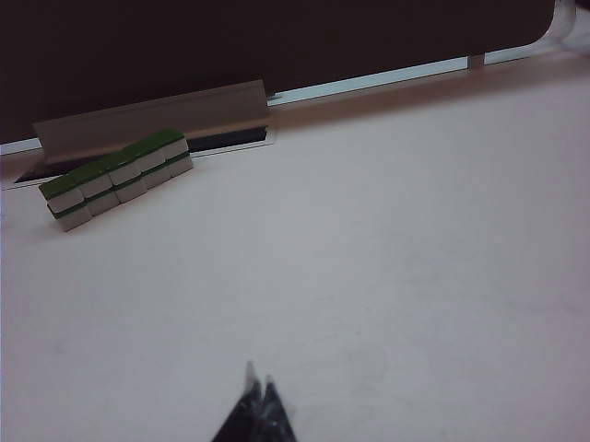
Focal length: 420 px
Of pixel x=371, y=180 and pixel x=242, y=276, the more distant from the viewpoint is pixel x=371, y=180.
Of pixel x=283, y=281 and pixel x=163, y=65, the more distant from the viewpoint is pixel x=163, y=65.
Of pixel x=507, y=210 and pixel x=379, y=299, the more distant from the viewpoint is pixel x=507, y=210.
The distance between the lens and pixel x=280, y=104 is 27 inches.
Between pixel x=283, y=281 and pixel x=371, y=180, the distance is 6 inches.
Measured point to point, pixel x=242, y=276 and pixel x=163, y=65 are 17 inches apart.
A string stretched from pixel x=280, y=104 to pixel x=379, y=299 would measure 18 inches.
